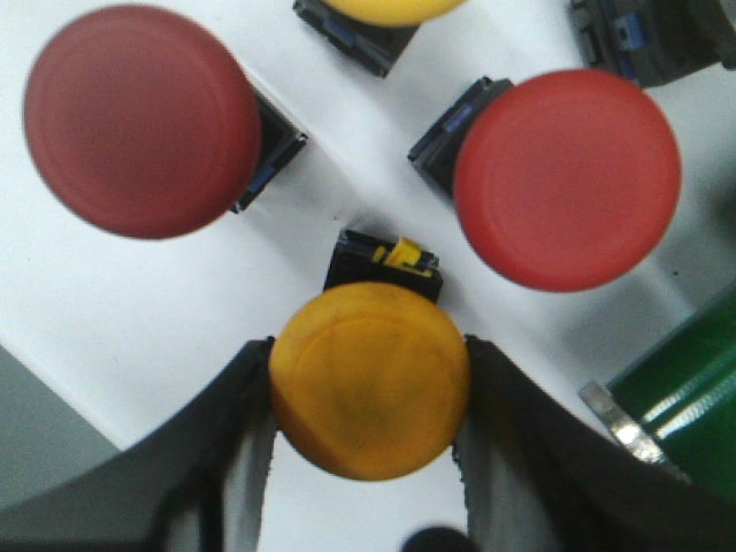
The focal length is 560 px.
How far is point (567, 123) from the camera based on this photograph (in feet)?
0.304

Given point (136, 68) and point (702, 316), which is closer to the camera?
point (136, 68)

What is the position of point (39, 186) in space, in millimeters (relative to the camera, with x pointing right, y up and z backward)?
(-97, 19, -168)

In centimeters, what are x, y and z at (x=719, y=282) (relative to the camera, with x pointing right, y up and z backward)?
(11.0, -1.0, -17.8)

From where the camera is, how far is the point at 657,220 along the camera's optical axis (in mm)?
97

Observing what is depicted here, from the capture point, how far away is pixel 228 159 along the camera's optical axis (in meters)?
0.094

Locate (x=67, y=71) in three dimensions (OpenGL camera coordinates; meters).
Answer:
(-0.048, 0.029, -0.091)

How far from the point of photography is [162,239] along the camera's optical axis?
0.098 meters

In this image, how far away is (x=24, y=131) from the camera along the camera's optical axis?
0.308ft

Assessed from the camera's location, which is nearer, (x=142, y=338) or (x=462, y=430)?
(x=462, y=430)

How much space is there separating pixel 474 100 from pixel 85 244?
121mm

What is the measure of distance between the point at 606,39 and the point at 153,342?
6.17 inches

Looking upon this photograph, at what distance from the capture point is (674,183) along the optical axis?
0.096m

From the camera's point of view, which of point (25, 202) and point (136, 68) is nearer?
point (136, 68)

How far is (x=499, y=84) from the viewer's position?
0.135 metres

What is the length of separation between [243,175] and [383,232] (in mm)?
81

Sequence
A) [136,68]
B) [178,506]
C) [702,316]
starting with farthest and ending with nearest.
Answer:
[702,316]
[136,68]
[178,506]

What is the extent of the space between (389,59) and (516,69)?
1.88 inches

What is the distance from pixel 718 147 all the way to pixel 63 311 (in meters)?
0.205

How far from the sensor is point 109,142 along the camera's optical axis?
3.64 inches

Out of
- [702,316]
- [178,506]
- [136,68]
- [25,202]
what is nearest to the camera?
[178,506]

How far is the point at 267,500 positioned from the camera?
190 mm

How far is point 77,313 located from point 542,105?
0.151 meters
